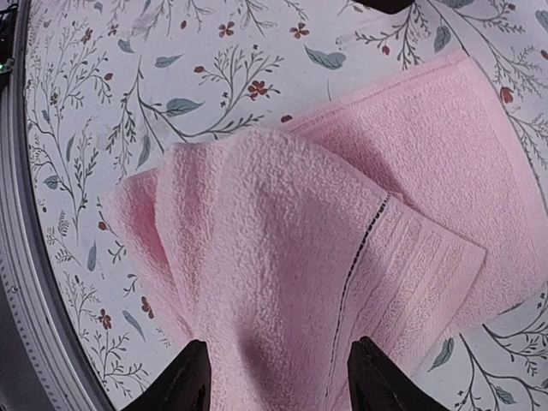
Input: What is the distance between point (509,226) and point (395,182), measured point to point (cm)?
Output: about 7.9 centimeters
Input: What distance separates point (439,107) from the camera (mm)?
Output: about 147 millimeters
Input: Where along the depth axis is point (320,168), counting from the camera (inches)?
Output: about 4.9 inches
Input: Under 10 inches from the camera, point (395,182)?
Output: yep
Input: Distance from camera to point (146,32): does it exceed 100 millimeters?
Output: yep
